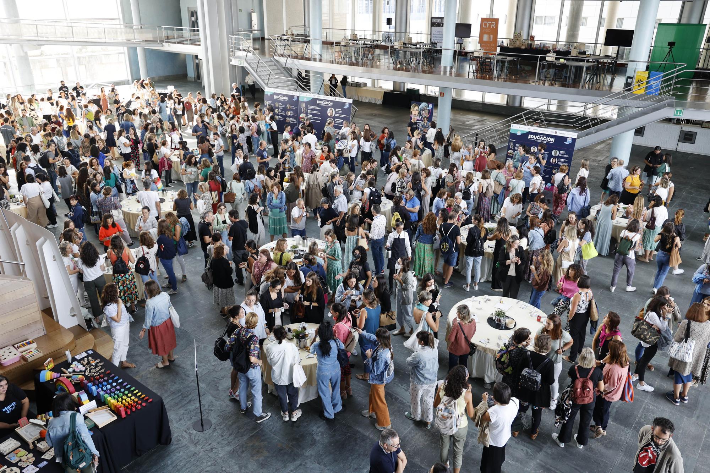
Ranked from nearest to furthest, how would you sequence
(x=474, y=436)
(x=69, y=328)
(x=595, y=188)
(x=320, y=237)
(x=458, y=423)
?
(x=458, y=423) → (x=474, y=436) → (x=69, y=328) → (x=320, y=237) → (x=595, y=188)

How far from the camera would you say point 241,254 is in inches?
320

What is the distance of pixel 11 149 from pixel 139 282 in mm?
8002

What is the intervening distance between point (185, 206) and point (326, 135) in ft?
17.7

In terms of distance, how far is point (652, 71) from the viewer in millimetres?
14000

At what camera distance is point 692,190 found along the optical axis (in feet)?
44.7

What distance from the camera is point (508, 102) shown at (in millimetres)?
22516

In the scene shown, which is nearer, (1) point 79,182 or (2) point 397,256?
(2) point 397,256

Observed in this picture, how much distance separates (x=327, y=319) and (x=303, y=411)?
6.02ft

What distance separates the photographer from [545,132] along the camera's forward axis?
491 inches

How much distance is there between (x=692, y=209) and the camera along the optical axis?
12273 millimetres

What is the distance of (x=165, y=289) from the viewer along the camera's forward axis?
8.59 metres

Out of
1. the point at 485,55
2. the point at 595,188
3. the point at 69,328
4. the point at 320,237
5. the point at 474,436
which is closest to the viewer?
the point at 474,436

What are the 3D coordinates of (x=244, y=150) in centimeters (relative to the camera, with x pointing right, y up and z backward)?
(-303, 235, -1408)

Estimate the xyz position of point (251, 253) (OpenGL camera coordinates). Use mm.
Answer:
(-1492, -250, -7410)

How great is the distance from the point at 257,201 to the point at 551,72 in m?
12.4

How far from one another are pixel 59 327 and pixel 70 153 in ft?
24.3

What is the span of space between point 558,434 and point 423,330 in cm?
191

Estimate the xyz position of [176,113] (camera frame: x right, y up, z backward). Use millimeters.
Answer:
(-6320, 4364, -18266)

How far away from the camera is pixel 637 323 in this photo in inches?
239

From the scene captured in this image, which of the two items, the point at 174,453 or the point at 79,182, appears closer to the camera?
the point at 174,453

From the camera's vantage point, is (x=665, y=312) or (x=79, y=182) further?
(x=79, y=182)

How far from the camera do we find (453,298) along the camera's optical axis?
8.42 m
